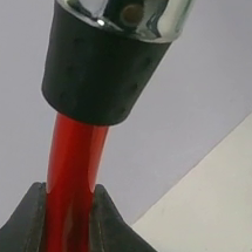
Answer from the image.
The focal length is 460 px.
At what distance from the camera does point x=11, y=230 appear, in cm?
Point x=11, y=230 sits about 10.0 cm away.
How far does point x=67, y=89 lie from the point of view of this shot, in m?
I'd say 0.085 m.
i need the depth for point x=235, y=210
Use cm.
Maybe 58.7 cm.
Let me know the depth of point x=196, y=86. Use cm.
Roughly 64.2 cm.
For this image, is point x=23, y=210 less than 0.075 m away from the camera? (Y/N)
N
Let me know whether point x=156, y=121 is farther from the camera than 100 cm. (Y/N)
N
